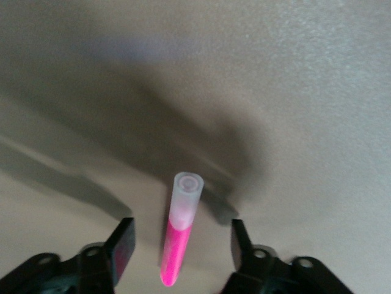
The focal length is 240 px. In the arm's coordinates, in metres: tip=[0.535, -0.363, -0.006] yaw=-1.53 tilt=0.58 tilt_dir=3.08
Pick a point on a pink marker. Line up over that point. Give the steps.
Pink marker: at (176, 248)
Where the gripper would land: (182, 239)
Offset right in the image ≈ -0.004 m
Offset up in the image ≈ -0.005 m
Image right, in the arm's axes = (cos(yaw), sin(yaw)) = (cos(-1.53), sin(-1.53)) = (0.041, -0.999)
Image up, in the arm's axes = (-sin(yaw), cos(yaw)) = (0.999, 0.041)
Move = offset right × image right + offset up × image up = -0.004 × (0.041, -0.999) + (-0.005) × (0.999, 0.041) = (-0.005, 0.004) m
New position = tip + move = (0.535, -0.363) + (-0.005, 0.004) = (0.530, -0.359) m
Distance to move = √((-0.005)² + 0.004²) = 0.006 m
Lined up before the move (within 0.02 m)? 0.006 < 0.02, so yes
